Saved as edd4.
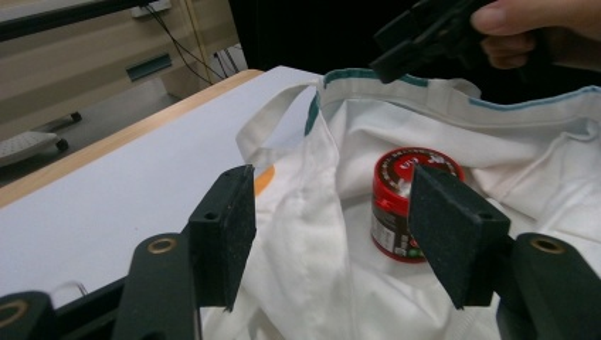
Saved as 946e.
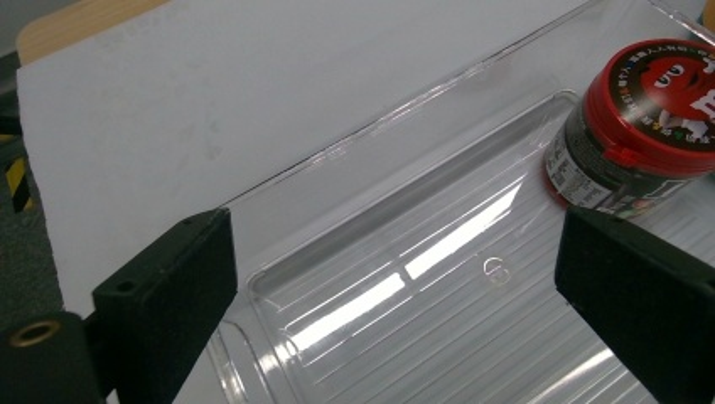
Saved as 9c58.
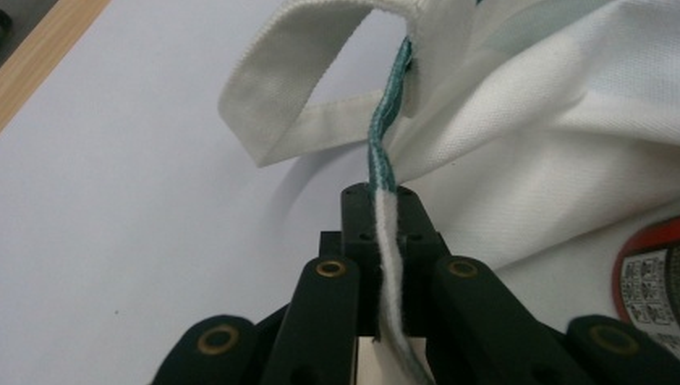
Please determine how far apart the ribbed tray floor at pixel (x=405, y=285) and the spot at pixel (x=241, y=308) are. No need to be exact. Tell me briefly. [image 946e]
Roughly 95 millimetres in a straight line.
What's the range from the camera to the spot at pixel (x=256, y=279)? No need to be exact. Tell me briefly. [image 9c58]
Somewhere near 179 millimetres.
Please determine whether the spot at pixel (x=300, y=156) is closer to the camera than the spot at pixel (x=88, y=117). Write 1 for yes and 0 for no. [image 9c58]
1
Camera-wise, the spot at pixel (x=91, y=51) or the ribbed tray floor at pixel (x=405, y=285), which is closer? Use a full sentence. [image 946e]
The ribbed tray floor at pixel (x=405, y=285) is the nearer one.
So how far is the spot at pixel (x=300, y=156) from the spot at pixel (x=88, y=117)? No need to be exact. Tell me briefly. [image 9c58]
Somewhere around 161 millimetres.
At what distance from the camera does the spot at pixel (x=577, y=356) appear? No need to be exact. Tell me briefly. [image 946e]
That's 184 millimetres.
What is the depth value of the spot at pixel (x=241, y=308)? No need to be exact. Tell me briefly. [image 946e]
It's about 211 millimetres away.
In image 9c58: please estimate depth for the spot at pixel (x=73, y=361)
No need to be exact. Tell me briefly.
Somewhere near 189 millimetres.
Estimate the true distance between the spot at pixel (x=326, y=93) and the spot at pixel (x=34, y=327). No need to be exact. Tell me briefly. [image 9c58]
Close to 215 millimetres.
